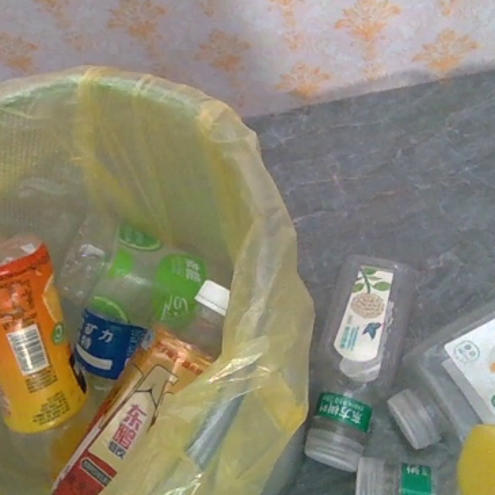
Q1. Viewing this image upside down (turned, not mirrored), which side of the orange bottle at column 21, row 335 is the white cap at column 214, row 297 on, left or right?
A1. Left

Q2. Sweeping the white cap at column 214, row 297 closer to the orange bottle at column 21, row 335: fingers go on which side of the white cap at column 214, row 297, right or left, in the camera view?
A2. Right

